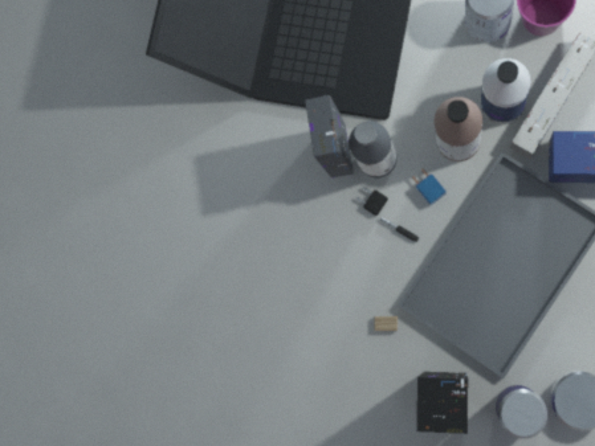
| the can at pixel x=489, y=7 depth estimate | 4.2 ft |
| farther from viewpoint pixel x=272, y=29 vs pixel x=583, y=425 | pixel x=272, y=29 |
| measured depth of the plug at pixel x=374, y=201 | 4.5 ft |
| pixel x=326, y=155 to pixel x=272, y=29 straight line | 1.0 ft |
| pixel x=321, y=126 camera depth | 4.1 ft |
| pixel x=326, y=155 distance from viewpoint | 4.1 ft |
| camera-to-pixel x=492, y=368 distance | 4.3 ft |
